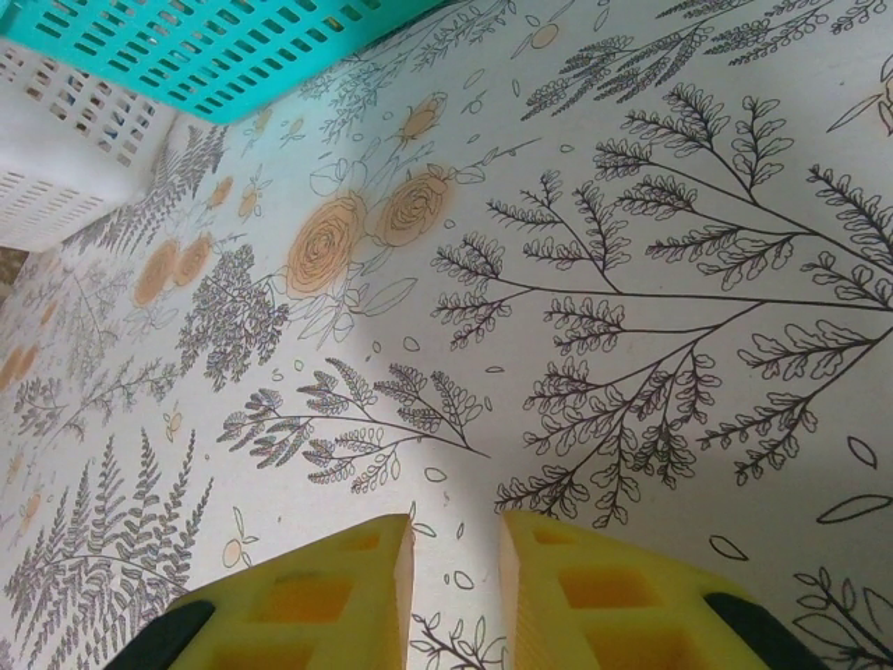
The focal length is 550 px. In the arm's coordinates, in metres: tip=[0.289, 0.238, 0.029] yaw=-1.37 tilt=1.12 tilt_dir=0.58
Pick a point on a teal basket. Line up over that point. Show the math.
Teal basket: at (215, 59)
Where the gripper would land: (510, 555)
Gap right in the picture ≈ -0.109 m
Gap up in the picture ≈ 0.218 m
Picture right, in the arm's axes = (cos(yaw), sin(yaw)) = (cos(-1.37), sin(-1.37)) = (0.199, -0.980)
Picture up, in the arm's axes = (-sin(yaw), cos(yaw)) = (0.980, 0.199)
Move = gap right * picture right + gap up * picture up = -0.109 * (0.199, -0.980) + 0.218 * (0.980, 0.199) = (0.192, 0.150) m
Target = tip + move = (0.289, 0.238) + (0.192, 0.150) = (0.481, 0.388) m
Length of the move = sqrt(0.192^2 + 0.150^2) = 0.244 m
Lined up already (within 0.02 m)? 0.244 >= 0.02, so no
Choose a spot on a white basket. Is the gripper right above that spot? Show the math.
White basket: at (81, 138)
Where the gripper would land: (510, 555)
Gap right in the picture ≈ -0.235 m
Gap up in the picture ≈ 0.248 m
Picture right, in the arm's axes = (cos(yaw), sin(yaw)) = (cos(-1.37), sin(-1.37)) = (0.199, -0.980)
Picture up, in the arm's axes = (-sin(yaw), cos(yaw)) = (0.980, 0.199)
Move = gap right * picture right + gap up * picture up = -0.235 * (0.199, -0.980) + 0.248 * (0.980, 0.199) = (0.196, 0.280) m
Target = tip + move = (0.289, 0.238) + (0.196, 0.280) = (0.485, 0.518) m
Length of the move = sqrt(0.196^2 + 0.280^2) = 0.342 m
Lined up (within 0.02 m)? 0.342 >= 0.02, so no
